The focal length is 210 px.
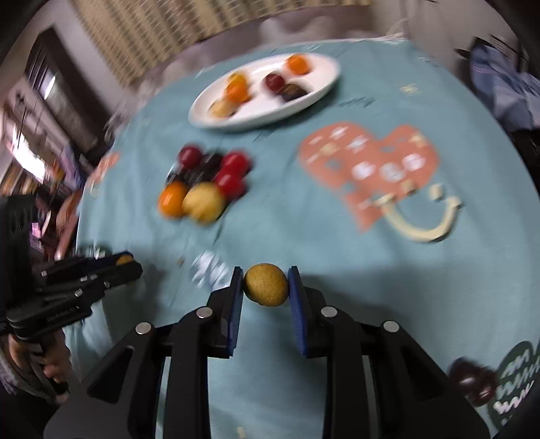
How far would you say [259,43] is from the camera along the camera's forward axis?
30.33 inches

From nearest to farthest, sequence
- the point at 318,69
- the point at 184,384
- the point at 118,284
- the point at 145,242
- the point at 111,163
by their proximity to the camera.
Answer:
the point at 184,384
the point at 118,284
the point at 145,242
the point at 318,69
the point at 111,163

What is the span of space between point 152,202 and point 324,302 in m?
0.267

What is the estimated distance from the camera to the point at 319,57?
0.930 ft

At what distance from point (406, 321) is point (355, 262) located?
0.201ft

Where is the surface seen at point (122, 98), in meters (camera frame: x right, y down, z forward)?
(-1.083, -0.912, 1.056)

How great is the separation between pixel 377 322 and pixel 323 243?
7.5 centimetres

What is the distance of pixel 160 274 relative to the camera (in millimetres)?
201

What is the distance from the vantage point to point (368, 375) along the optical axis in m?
0.092

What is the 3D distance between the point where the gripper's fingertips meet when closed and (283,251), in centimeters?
4.3

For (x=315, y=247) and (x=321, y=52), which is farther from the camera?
(x=321, y=52)

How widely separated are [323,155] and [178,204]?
16.1 centimetres

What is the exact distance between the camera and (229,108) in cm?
28.5

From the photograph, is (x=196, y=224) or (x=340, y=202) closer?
(x=340, y=202)

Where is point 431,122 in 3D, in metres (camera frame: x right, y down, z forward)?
(0.197, -0.118, 0.170)

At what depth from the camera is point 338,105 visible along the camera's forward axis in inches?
9.48

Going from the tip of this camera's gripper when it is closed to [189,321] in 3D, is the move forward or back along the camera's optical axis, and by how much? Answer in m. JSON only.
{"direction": "back", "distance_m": 0.058}

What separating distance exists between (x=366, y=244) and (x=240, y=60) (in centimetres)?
60.0

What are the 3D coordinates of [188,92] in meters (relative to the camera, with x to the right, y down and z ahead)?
(-0.213, -0.343, 0.450)

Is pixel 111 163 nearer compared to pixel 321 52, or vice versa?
pixel 321 52

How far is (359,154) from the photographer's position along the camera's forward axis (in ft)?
0.616

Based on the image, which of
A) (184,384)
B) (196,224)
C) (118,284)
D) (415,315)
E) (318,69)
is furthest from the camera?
(318,69)

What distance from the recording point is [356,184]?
17.3cm

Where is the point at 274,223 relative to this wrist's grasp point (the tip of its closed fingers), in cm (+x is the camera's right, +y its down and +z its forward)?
(0.5, -3.4, 5.5)

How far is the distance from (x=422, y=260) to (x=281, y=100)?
0.259m

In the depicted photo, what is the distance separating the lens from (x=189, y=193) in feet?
0.637

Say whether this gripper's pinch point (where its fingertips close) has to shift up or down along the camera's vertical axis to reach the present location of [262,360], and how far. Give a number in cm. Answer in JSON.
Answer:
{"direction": "down", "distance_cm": 6.8}
